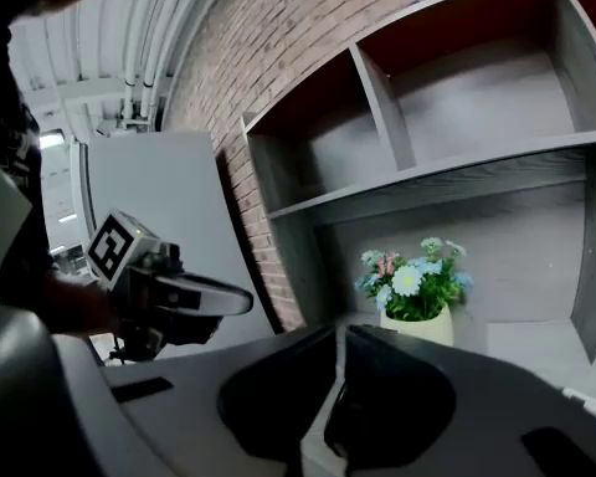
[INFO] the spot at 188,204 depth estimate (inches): 27.6
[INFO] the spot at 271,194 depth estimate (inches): 18.1
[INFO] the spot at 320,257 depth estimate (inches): 21.6
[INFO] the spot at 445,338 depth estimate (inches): 8.2
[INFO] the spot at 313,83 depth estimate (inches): 11.0
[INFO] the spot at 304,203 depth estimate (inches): 13.9
